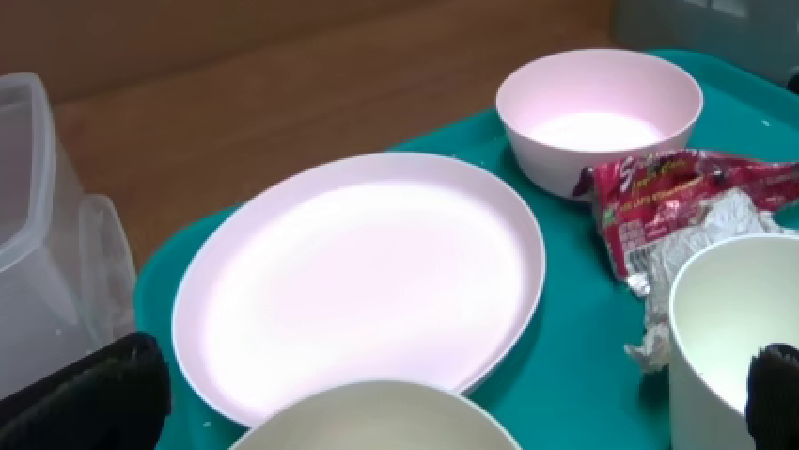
**Question:** Suppose two copies of the smooth white cup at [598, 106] slid sideways at the same speed in opposite directions. Which way, left or right, is the one that exits the photo first going?
**Answer:** right

**Question:** Turning the photo upside down by flipping it top to bottom, on which side would the smooth white cup appear, left or right?
**Answer:** right

**Question:** Pulling the teal tray at [568, 396] to centre it in the picture: is the trailing edge its right or left side?
**Answer:** right

**Question:** If the teal tray at [568, 396] were knocked straight sideways toward the closer of the photo's left and right edges, which edge would it head for, left or right?
**Answer:** right

